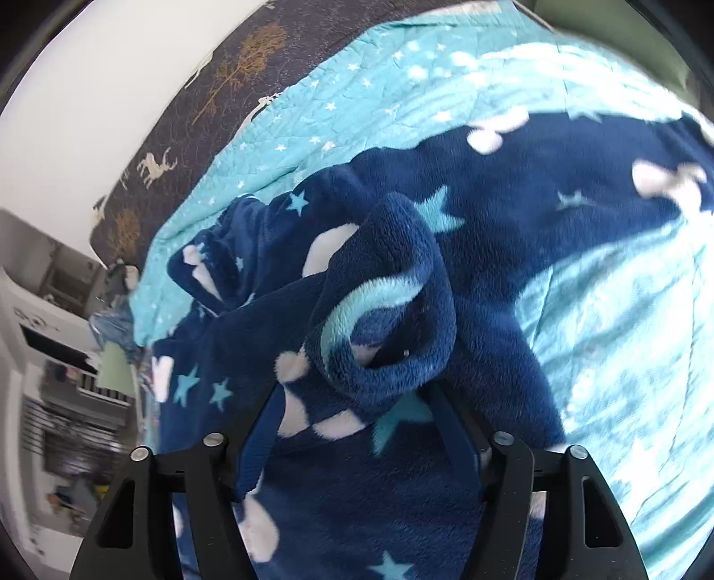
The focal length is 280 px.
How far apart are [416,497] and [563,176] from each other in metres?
0.179

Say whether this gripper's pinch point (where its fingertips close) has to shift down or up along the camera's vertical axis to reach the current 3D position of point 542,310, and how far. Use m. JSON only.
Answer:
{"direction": "up", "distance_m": 0.039}

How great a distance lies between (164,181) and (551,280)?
3.743 feet

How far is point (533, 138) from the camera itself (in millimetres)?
127

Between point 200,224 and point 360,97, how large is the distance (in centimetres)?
51.8

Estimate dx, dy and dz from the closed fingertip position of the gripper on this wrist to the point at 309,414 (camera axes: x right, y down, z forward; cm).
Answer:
(-2.7, 1.5, 0.7)

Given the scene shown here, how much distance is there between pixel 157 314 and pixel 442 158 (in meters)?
0.977

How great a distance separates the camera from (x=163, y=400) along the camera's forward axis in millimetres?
257

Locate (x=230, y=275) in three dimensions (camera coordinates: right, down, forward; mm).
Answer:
(-125, -38, 249)

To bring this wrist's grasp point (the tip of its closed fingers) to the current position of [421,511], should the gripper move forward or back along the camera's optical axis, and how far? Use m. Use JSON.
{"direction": "back", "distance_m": 0.035}

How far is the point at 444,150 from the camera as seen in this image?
0.163 m

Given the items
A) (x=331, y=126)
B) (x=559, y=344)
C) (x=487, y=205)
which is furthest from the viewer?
(x=331, y=126)

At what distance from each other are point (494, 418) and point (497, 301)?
47 millimetres

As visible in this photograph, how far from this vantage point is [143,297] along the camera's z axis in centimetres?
86.8

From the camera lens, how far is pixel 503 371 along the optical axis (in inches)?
3.72

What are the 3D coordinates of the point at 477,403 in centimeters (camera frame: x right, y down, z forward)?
(4.6, 3.4, 9.7)

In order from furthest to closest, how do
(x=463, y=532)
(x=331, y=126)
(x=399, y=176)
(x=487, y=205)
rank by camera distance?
(x=331, y=126), (x=399, y=176), (x=487, y=205), (x=463, y=532)

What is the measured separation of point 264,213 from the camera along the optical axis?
25.4cm

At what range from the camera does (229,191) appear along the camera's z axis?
1.813ft

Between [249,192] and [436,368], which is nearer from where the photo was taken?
[436,368]

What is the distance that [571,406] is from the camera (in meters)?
0.086

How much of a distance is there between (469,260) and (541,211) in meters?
0.046

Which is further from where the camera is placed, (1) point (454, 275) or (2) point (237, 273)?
(2) point (237, 273)

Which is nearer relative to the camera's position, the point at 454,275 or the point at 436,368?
the point at 436,368

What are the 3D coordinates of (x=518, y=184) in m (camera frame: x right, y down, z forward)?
(0.087, -0.071, 0.120)

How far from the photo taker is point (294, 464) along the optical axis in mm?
142

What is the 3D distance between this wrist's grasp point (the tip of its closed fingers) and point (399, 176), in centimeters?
14.4
